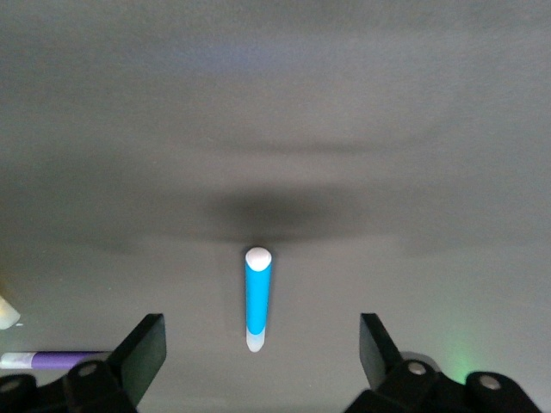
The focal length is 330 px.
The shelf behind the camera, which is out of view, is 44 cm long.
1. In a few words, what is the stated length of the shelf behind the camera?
44 cm.
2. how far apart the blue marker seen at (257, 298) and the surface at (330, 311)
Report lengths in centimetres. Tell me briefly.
I get 6.6 centimeters.
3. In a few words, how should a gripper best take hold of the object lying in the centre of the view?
Gently, across its narrow middle.
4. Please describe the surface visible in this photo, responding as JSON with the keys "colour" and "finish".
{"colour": "grey", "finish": "smooth, with soft shadows"}
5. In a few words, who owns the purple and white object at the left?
The photo cannot show its owner.
